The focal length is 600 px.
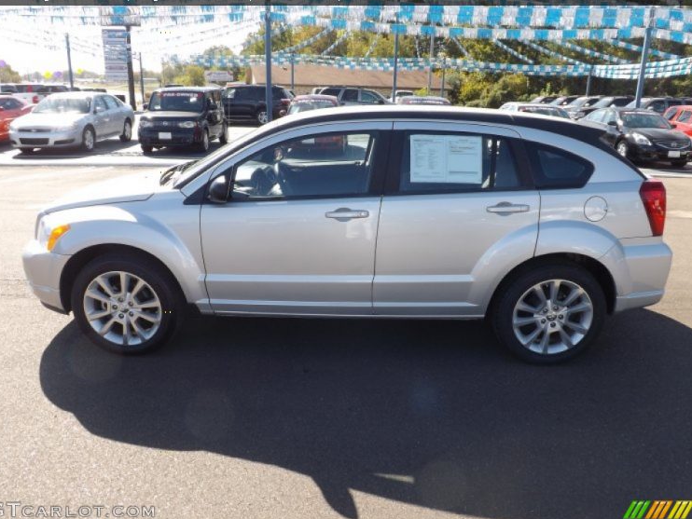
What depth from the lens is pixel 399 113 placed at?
14.2 ft

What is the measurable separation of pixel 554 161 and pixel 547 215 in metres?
0.41

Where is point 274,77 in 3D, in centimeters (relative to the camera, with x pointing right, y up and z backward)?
(-690, 1760, -5832)

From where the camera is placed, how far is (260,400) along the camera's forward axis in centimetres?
385

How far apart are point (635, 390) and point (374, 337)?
6.33ft

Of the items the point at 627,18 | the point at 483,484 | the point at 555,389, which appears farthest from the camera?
the point at 627,18

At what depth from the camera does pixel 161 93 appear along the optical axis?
1780cm

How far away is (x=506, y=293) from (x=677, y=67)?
102 ft

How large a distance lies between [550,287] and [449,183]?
41.4 inches

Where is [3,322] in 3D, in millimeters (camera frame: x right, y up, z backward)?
(-2843, -526, -4985)

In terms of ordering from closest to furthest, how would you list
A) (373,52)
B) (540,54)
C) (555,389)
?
(555,389), (540,54), (373,52)

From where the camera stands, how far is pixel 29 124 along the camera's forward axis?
649 inches

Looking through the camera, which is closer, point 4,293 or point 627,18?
point 4,293

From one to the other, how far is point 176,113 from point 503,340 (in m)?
15.1

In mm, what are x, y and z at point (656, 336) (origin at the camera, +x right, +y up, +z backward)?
(2550, -637, -4932)

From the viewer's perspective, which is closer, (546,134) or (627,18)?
(546,134)

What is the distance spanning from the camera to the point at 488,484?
3.04 meters

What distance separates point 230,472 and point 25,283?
393 centimetres

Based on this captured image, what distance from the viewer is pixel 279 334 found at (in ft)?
16.1

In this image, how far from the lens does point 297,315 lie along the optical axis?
4.36 meters

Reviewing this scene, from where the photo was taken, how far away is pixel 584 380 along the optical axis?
165 inches

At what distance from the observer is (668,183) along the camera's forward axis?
1400 centimetres
